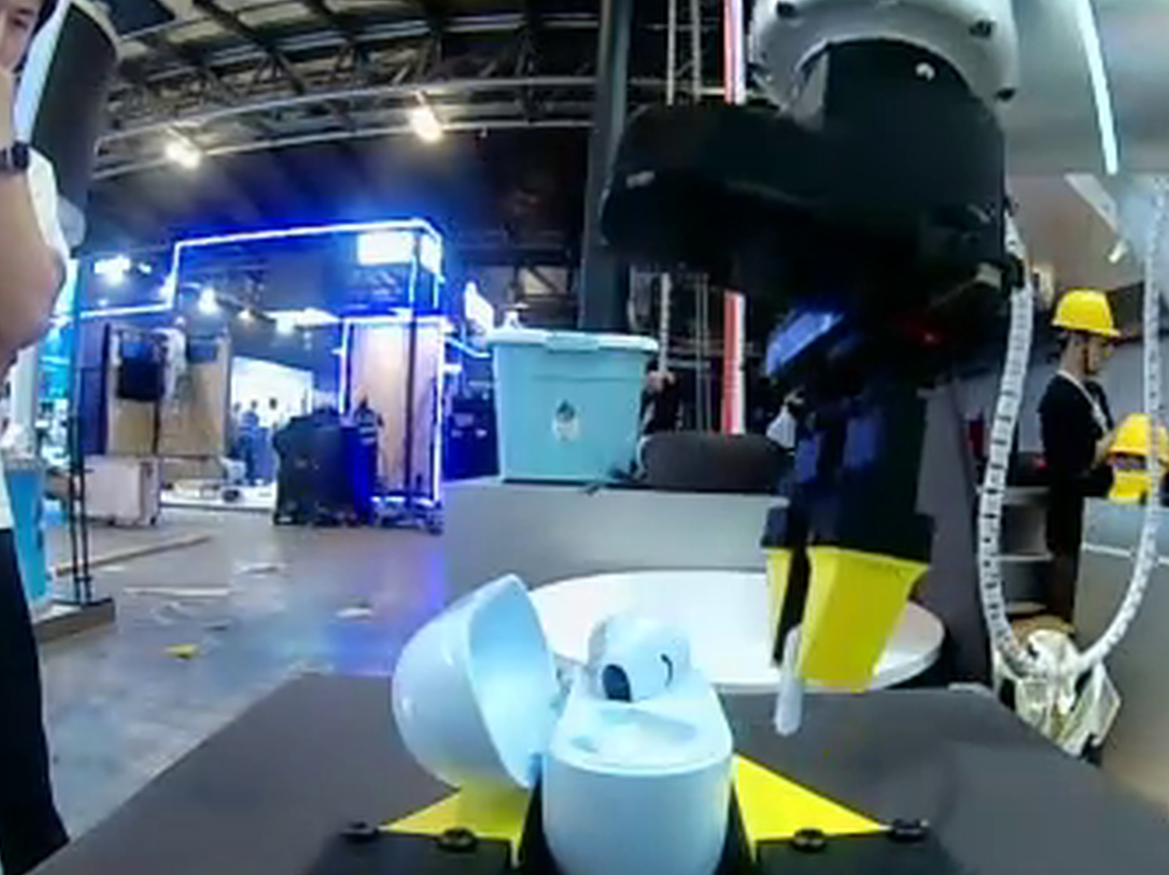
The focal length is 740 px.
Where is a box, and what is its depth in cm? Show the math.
Position in the image: (572, 390)
Edge pixels: (566, 482), (574, 335)
Size in the image = √((574 - 566)² + (482 - 335)²) = 147 px
Actual size ≈ 29.9 cm
Distance from the camera = focal length · actual size / size in the image = 740 · 29.9 / 147 = 150.5 cm
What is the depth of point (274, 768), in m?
0.45
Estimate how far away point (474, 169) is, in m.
6.37
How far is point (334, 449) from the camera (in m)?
5.90
